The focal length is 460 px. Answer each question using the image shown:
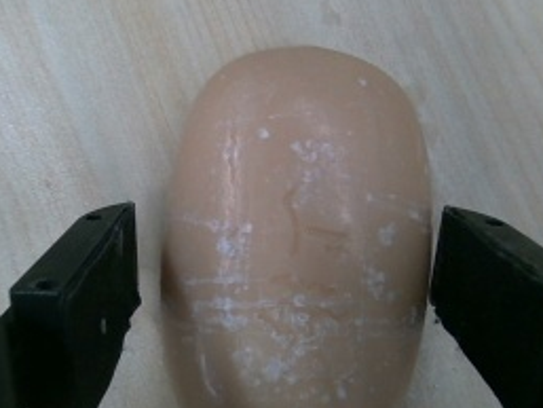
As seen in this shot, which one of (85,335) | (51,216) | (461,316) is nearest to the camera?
(85,335)

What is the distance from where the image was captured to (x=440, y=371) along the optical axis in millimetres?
124

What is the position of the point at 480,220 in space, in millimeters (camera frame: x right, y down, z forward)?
(38, 3, 88)

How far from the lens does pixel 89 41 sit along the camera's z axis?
11.1cm

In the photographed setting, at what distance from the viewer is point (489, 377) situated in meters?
0.082

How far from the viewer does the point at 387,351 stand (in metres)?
0.096

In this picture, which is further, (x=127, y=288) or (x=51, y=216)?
(x=51, y=216)

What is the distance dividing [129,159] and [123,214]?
3.2 centimetres

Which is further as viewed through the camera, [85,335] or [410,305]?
[410,305]

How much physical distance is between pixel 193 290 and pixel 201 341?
0.010m

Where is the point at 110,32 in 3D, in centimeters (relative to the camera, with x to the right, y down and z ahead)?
(-4.0, -4.3, 11.2)

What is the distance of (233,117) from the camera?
96 millimetres

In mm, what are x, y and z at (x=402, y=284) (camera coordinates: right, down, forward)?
(27, 17, 97)

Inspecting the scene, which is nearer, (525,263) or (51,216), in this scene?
(525,263)

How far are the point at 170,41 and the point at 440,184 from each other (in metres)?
0.078

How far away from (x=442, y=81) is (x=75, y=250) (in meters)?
0.098

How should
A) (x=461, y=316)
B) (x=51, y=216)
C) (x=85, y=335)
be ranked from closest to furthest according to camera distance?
(x=85, y=335)
(x=461, y=316)
(x=51, y=216)

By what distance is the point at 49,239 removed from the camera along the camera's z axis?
0.366 ft

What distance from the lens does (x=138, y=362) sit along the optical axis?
0.115 metres

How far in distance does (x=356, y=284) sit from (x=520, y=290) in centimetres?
3.0

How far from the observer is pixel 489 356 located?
8.2 centimetres

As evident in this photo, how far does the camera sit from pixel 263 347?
0.092 metres
